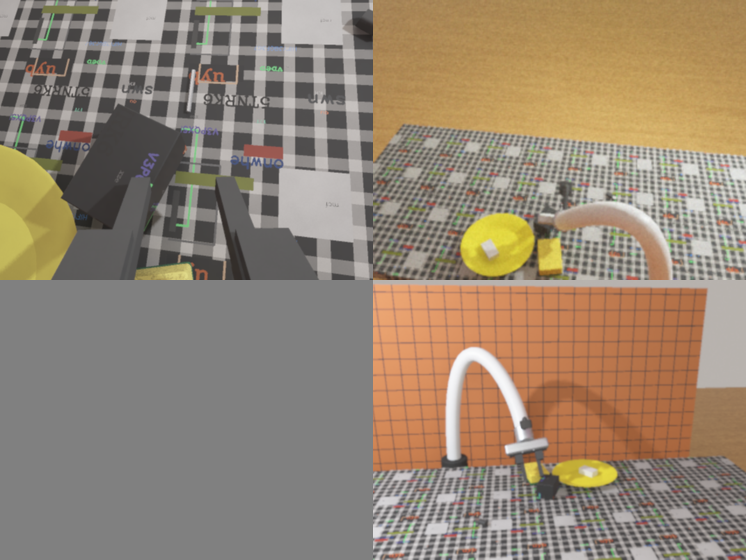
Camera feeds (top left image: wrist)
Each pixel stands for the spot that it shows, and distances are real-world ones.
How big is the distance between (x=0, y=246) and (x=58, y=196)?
0.221ft

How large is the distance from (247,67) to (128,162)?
13.4 centimetres

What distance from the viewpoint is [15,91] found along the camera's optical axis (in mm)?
233

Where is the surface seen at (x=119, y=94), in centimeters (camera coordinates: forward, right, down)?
(22.1, -6.0, -4.1)

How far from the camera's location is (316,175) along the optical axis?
185mm

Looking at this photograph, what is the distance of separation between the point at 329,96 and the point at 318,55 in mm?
39

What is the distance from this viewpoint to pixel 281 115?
0.660ft

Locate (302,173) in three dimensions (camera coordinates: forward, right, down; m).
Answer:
(0.187, 0.088, 0.026)

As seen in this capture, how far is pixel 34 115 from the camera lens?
0.735ft

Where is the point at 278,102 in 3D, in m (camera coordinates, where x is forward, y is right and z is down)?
(0.204, 0.076, -0.031)

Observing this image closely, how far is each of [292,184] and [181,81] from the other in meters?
0.124

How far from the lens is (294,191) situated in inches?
7.24

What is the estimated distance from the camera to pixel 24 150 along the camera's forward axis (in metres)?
0.215

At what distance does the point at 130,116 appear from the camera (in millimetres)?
164

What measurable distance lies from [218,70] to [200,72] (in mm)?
16

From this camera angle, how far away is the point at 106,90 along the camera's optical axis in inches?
8.81

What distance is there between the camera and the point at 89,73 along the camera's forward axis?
0.231 metres
